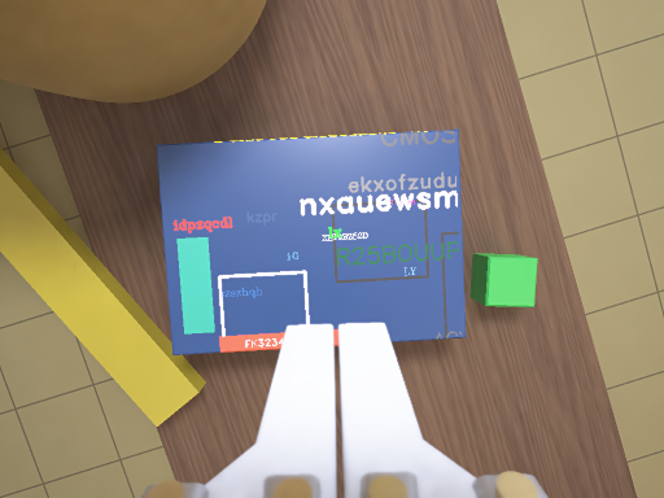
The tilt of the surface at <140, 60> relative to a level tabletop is 86 deg.
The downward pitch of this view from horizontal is 86 deg.
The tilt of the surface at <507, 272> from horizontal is 0 deg.
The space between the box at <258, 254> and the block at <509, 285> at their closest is 0.014m.
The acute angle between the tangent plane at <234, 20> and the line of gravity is 7 deg.
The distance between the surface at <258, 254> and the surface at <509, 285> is 0.127m.
